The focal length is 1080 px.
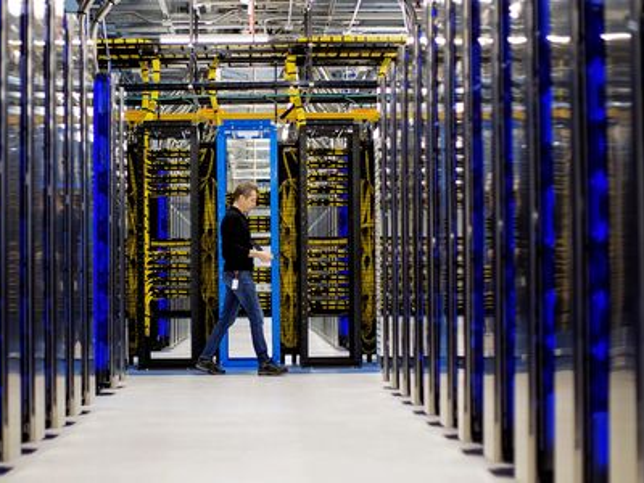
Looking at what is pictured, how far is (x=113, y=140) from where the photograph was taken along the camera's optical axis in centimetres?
1048

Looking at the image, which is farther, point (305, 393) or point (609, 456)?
point (305, 393)

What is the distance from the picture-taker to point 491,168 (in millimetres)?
6020

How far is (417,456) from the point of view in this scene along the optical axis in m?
6.37

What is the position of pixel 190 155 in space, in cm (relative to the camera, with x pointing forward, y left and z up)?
(1143, 140, 92)

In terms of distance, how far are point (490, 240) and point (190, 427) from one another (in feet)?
8.97

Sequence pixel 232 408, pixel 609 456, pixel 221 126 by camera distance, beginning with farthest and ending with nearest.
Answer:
pixel 221 126, pixel 232 408, pixel 609 456

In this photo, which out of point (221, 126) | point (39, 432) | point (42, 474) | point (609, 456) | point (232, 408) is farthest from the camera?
point (221, 126)

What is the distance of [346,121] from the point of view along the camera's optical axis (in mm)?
11717

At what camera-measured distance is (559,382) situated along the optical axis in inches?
184

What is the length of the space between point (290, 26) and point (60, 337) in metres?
7.71

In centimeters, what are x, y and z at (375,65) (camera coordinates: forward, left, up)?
(1325, -66, 215)

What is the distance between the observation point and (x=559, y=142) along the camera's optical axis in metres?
4.69

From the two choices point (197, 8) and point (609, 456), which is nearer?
point (609, 456)

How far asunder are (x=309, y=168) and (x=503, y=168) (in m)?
6.11

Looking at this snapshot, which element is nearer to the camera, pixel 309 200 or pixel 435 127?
pixel 435 127

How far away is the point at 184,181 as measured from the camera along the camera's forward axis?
11619 mm

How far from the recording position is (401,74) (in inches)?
368

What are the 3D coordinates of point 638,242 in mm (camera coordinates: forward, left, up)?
(3550, -1019, -3)

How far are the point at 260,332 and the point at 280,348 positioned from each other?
2.48 feet

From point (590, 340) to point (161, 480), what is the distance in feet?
8.09

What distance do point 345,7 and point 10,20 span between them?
29.2 feet

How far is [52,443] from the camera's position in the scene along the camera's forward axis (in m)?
6.91
